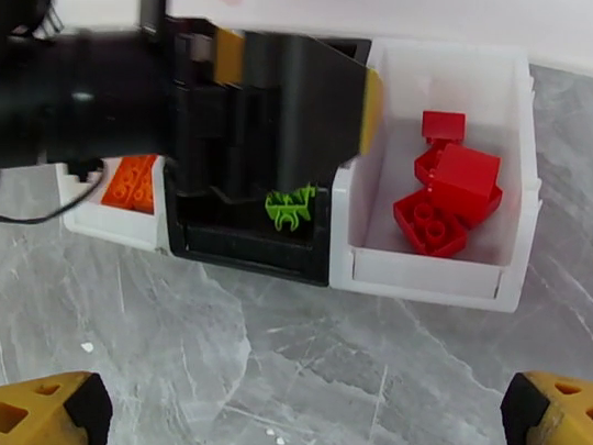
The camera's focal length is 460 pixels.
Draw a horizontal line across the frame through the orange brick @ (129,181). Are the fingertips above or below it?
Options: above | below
below
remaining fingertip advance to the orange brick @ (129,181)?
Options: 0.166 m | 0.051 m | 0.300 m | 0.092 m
0.300 m
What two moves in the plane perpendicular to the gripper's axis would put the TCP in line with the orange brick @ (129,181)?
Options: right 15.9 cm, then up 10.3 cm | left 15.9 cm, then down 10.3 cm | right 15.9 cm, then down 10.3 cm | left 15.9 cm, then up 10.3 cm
left 15.9 cm, then down 10.3 cm
